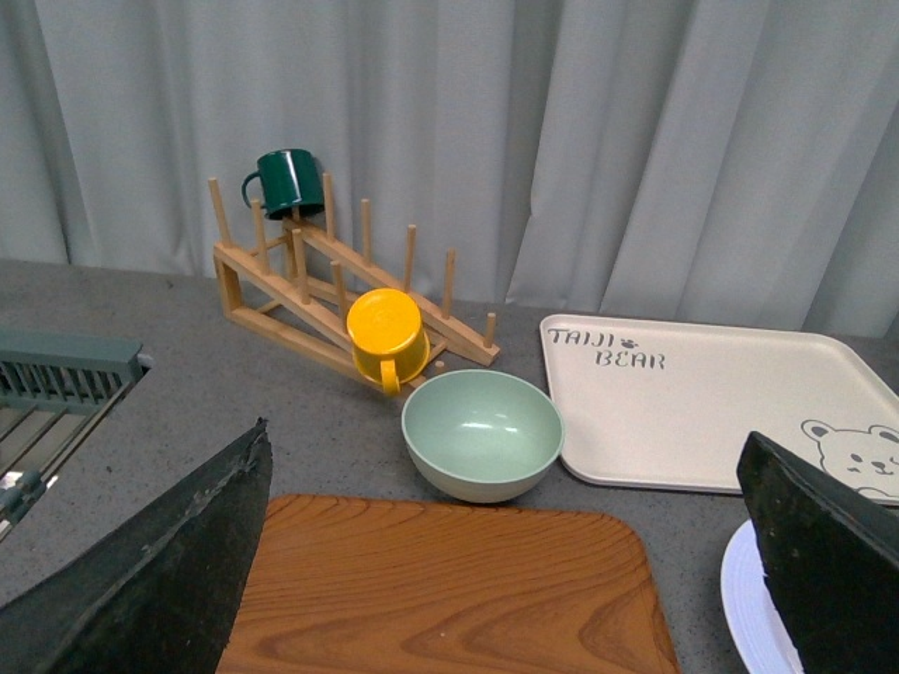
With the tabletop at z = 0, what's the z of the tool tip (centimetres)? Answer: 29.7 centimeters
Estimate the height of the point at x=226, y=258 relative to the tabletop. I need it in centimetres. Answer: 9.4 centimeters
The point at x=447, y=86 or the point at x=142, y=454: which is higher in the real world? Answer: The point at x=447, y=86
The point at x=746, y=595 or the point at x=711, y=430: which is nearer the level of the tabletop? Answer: The point at x=711, y=430
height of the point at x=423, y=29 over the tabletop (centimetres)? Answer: 32.2 centimeters
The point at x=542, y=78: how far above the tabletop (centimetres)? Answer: 28.1 centimeters
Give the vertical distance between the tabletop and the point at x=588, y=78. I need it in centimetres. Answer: 28.7 centimeters
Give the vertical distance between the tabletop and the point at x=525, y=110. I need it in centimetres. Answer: 24.6 centimeters
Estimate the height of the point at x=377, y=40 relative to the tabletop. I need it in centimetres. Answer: 30.8 centimeters
